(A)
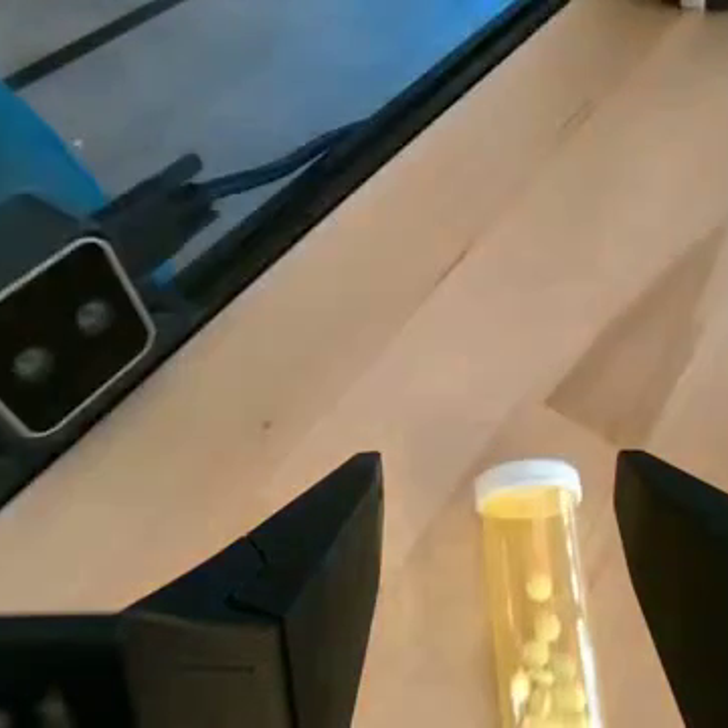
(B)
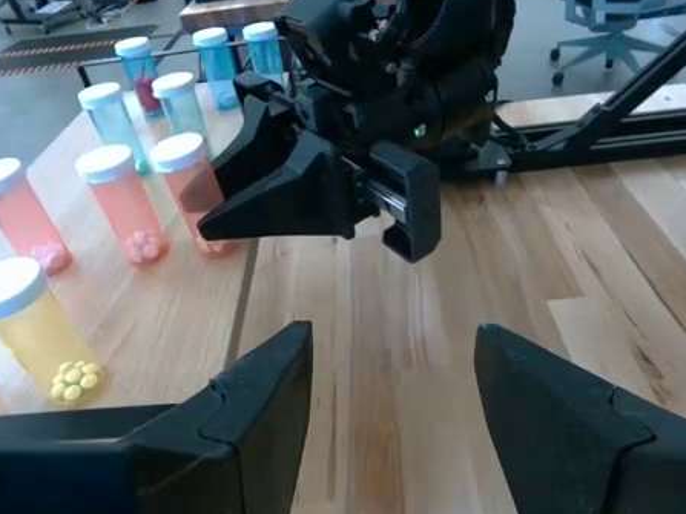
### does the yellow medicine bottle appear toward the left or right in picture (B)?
Left.

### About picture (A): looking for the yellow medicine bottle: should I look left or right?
Right.

